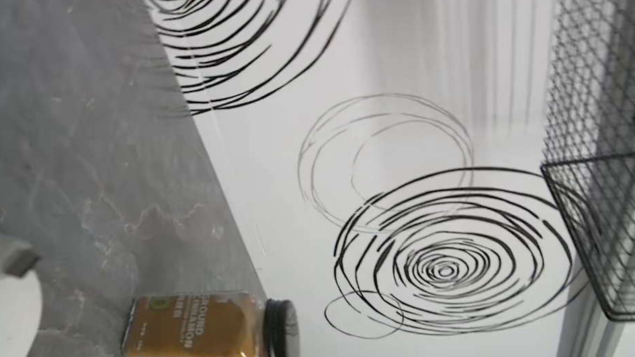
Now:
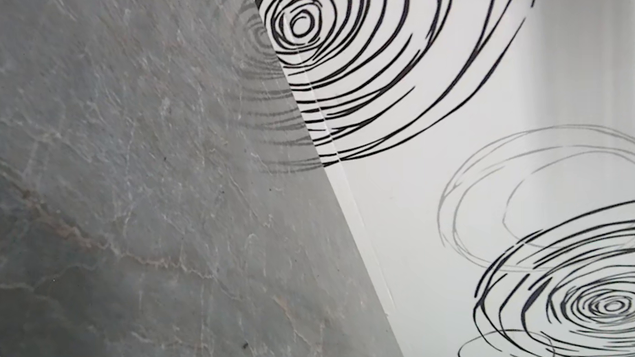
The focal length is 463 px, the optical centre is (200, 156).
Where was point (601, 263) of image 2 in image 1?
[432, 229]
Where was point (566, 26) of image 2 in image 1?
[385, 2]
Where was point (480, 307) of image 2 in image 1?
[339, 266]
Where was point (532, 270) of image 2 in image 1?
[378, 232]
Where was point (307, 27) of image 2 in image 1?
out of view
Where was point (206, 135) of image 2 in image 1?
[19, 2]
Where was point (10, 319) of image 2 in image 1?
out of view
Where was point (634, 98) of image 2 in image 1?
[442, 73]
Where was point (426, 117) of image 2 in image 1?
[282, 74]
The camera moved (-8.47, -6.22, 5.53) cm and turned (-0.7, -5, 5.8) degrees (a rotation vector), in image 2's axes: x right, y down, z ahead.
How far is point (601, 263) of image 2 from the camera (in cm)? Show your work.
Match in image 1: (432, 229)
Lens distortion: small, but non-square pixels can throw off triangulation
Estimated depth ≈ 49.7 cm
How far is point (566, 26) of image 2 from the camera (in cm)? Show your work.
Match in image 1: (385, 2)
Lens distortion: small, but non-square pixels can throw off triangulation
Estimated depth ≈ 34.5 cm
